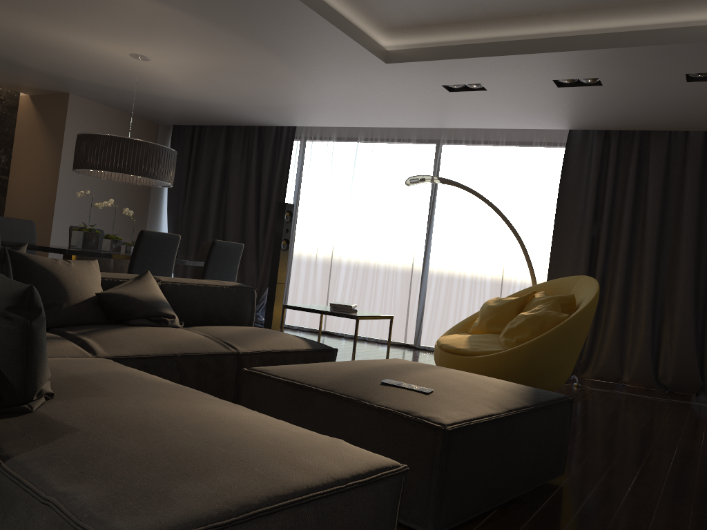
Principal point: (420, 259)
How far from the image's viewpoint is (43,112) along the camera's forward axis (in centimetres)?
717

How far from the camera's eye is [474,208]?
6968 mm

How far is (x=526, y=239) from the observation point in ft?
22.2

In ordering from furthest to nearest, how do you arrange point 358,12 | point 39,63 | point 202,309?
point 39,63 → point 358,12 → point 202,309

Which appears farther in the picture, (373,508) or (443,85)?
(443,85)

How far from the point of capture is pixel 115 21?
456cm

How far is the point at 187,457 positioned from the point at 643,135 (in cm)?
578

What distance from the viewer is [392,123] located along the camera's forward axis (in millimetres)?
6707

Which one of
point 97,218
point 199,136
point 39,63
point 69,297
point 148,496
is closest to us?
point 148,496

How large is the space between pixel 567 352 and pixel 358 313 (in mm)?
1428

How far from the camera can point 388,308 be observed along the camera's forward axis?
729 centimetres

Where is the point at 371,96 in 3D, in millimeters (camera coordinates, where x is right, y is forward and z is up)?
(-461, 5788, 1545)

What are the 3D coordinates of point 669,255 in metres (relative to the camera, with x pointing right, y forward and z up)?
(2.45, 5.97, 0.03)

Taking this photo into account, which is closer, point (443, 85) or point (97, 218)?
point (443, 85)

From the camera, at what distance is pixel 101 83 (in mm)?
6395

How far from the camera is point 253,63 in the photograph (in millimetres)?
5180

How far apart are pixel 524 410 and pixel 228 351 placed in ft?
4.74

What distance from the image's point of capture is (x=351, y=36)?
437 centimetres

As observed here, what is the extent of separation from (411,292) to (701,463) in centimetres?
426

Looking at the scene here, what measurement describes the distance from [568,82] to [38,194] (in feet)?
20.1

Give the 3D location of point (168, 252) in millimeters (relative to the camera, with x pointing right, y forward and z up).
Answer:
(-1935, 4674, 47)

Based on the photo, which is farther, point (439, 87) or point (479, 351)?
point (439, 87)

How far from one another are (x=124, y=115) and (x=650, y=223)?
21.0ft
